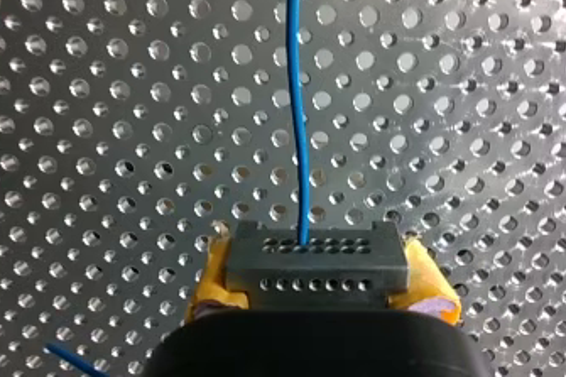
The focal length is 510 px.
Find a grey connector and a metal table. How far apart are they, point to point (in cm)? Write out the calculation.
Grey connector: pixel (315, 254), depth ≈ 12.5 cm
Metal table: pixel (538, 141), depth ≈ 25.5 cm
Difference across the image ≈ 12.0 cm
Depth difference = 25.5 - 12.5 = 13.0 cm
Distance = sqrt(difference across the image^2 + depth difference^2) = sqrt(12.0^2 + 13.0^2) = 17.7 cm
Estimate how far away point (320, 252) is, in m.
0.127
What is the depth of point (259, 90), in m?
0.251
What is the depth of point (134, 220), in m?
0.272
